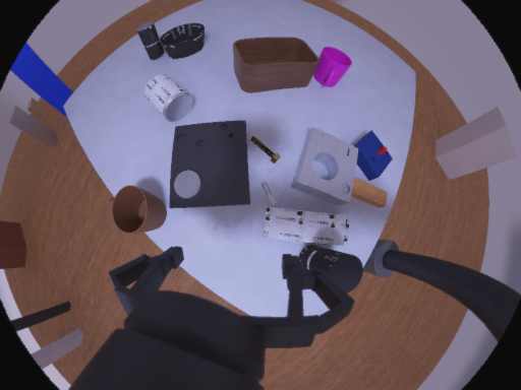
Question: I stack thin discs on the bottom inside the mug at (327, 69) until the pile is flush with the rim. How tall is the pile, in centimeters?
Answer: 8.5

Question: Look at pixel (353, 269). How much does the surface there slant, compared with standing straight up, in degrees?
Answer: 90

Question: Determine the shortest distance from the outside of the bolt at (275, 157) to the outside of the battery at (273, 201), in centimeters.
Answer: 3.8

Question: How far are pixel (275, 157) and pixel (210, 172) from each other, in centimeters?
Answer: 12.4

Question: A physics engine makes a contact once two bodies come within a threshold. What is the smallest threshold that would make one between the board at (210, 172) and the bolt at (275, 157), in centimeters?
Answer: 0.6

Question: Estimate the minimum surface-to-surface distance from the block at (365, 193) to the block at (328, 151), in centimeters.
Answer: 1.0

